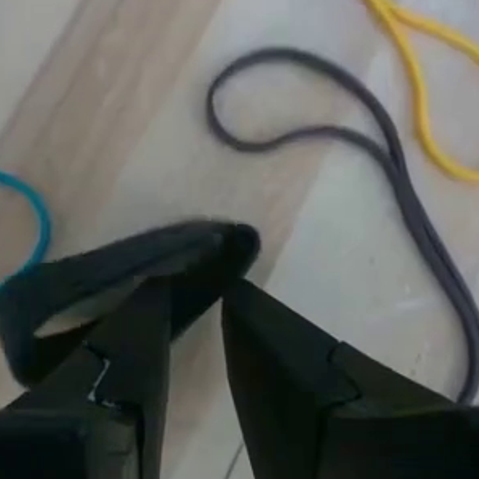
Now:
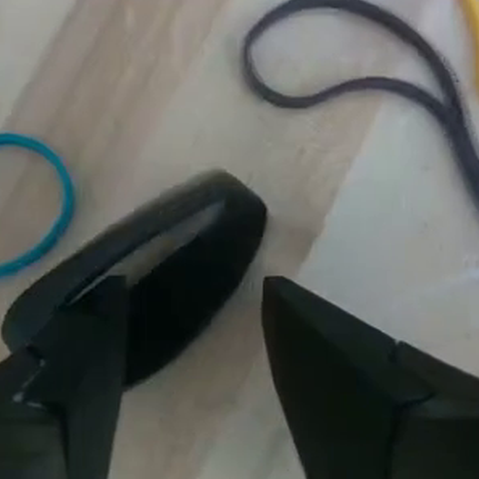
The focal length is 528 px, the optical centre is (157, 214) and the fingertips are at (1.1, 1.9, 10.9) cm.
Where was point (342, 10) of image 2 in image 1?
[298, 63]
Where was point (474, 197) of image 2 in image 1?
[411, 235]
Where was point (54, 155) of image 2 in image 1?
[31, 191]
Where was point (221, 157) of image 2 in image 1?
[187, 195]
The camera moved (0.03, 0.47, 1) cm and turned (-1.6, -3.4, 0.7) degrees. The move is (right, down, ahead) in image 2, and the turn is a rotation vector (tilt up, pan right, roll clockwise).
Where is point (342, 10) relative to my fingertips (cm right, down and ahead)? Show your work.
Same point in image 1: (298, 63)
Lens distortion: small
Without the rotation = (298, 63) rotated by (1.6, 3.4, -0.7) degrees = (332, 42)
Parallax in y = 42 - 10 = 32 px
Pixels from centre = 42 - 214 = -172 px
Depth = (focal length * move down - pixels from centre * move ahead) / parallax = (528 * 0.47 - (-172) * 1) / 32 = (248.16 - (-172)) / 32 = 420.16 / 32 = 13.1 cm
Right of the camera = (x - centre x) * depth / focal length = (342 - 157) * 13.1 / 528 = 4.6 cm
Down from the camera = (y - centre y) * depth / focal length = (10 - 214) * 13.1 / 528 = -5.1 cm
Offset = (right, down, depth) - fingertips = (4.6, -5.1, 13.1) - (1.1, 1.9, 10.9) = (3.5, -7.0, 2.2) cm
Between the fingers? no
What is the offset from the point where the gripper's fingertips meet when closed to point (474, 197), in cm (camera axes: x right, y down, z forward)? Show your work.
Same point in image 1: (411, 235)
Lens distortion: small, but the shift is too small to rely on once the turn is undone
Depth: about 11.7 cm
Right of the camera = (x - centre x) * depth / focal length = (474 - 157) * 11.7 / 528 = 7.0 cm
Down from the camera = (y - centre y) * depth / focal length = (197 - 214) * 11.7 / 528 = -0.4 cm
Offset = (right, down, depth) - fingertips = (7.0, -0.4, 11.7) - (1.1, 1.9, 10.9) = (5.9, -2.3, 0.8) cm
Between the fingers? no
